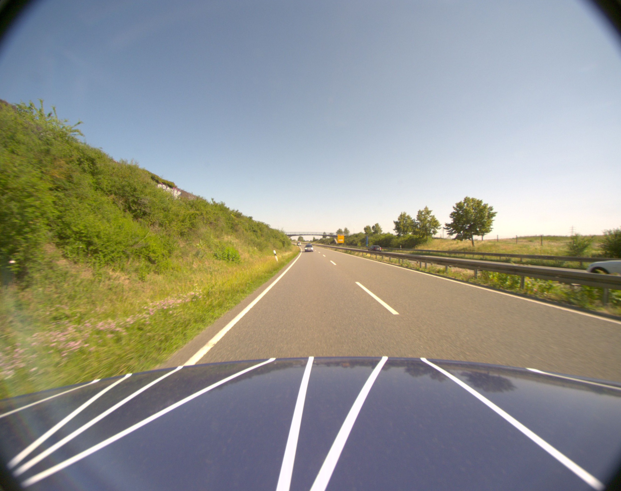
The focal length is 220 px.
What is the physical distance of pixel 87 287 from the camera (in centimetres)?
646

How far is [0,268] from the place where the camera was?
4.78m

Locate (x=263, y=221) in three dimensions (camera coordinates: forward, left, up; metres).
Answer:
(58.30, 12.83, 6.95)

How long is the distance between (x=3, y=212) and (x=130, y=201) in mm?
7042

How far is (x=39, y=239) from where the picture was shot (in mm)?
4909

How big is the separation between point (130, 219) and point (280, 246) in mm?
37981

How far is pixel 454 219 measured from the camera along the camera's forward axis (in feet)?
107

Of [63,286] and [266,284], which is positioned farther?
[266,284]

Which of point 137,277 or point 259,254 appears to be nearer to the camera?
point 137,277

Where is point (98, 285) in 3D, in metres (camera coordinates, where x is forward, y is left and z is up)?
(6.59, 6.45, -1.15)

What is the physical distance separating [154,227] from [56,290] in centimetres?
775

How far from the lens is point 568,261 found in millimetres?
14917

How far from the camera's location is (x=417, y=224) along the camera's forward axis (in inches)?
1764

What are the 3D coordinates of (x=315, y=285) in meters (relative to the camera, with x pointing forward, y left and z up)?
(8.97, -0.16, -1.55)

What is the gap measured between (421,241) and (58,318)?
4938cm

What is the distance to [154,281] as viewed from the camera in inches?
344

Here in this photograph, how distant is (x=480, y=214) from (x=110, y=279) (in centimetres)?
3814

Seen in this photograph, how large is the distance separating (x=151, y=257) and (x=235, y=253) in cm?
795

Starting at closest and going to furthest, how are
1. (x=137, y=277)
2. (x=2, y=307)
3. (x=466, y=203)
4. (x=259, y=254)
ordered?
(x=2, y=307), (x=137, y=277), (x=259, y=254), (x=466, y=203)

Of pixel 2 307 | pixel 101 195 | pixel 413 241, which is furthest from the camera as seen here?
pixel 413 241

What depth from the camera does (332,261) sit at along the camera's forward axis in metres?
20.4

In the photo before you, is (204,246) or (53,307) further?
(204,246)

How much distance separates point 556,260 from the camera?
15606 mm
